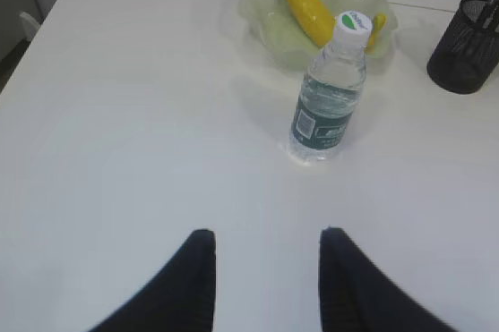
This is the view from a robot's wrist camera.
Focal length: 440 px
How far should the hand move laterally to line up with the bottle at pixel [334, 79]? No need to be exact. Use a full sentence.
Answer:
Lining my fingers up with the bottle at pixel [334, 79] takes a sideways move of 7 cm right.
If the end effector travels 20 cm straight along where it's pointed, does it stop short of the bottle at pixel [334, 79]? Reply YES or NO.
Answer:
YES
